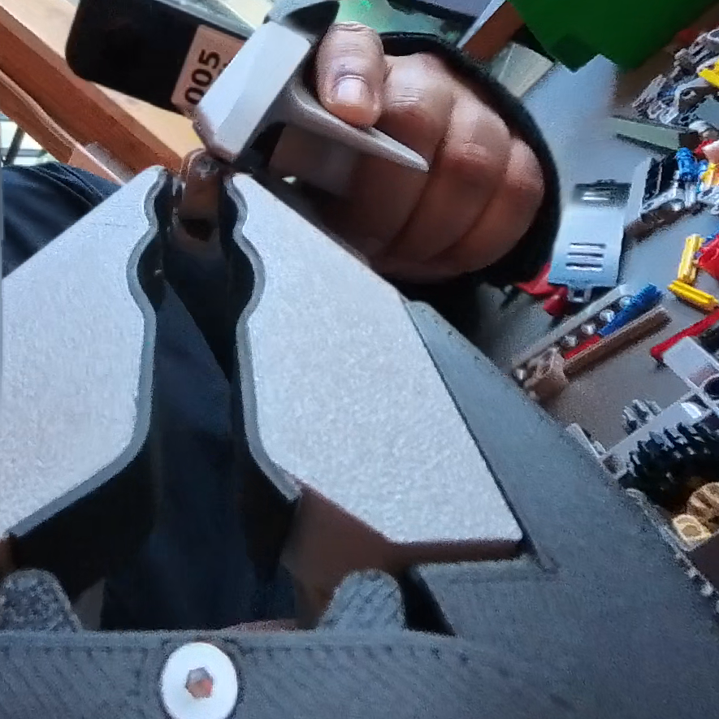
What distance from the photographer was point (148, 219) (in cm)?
10.6

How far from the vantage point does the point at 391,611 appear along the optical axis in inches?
2.59

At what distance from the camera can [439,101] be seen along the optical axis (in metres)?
0.213

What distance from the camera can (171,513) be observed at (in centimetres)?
31.5

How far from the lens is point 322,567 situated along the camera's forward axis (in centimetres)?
7.6

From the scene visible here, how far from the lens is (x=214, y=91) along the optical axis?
0.144 meters

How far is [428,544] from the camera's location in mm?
72

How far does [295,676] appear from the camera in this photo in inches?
2.22

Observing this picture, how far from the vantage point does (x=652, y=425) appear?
170mm
